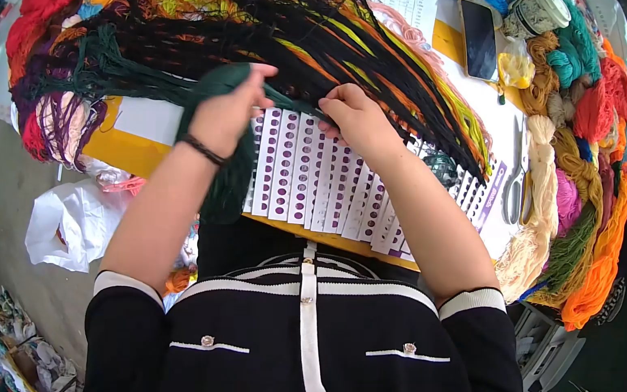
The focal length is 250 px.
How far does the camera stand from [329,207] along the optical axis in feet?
1.21

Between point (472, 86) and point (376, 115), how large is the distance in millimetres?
259

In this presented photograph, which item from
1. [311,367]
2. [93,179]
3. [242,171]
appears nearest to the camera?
[311,367]

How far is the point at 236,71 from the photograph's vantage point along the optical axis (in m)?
0.27

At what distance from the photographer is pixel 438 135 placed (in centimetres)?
35.2

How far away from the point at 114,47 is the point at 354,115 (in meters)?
0.45

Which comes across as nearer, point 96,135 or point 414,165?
point 414,165

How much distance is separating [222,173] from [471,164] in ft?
1.28

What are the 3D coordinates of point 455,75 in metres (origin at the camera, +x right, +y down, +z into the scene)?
(0.255, -0.221, 0.365)

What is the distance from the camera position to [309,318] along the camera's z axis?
0.715ft

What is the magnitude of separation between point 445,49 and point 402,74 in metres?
0.14

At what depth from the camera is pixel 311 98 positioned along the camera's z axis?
1.124ft

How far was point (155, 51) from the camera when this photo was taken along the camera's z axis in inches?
12.95

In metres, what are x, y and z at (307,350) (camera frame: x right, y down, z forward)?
(-0.005, 0.137, 0.194)

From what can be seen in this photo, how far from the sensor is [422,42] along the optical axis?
346 millimetres

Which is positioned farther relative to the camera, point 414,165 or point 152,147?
point 152,147

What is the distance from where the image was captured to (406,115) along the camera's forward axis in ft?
1.15

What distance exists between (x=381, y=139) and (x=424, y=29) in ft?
0.90

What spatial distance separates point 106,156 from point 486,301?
0.63 meters

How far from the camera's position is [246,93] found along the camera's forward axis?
0.28 metres

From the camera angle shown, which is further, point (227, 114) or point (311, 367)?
point (227, 114)

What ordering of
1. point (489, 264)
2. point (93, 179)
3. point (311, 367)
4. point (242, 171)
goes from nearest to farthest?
point (311, 367), point (489, 264), point (242, 171), point (93, 179)

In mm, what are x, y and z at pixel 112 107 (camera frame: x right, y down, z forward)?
(-374, -173, 339)
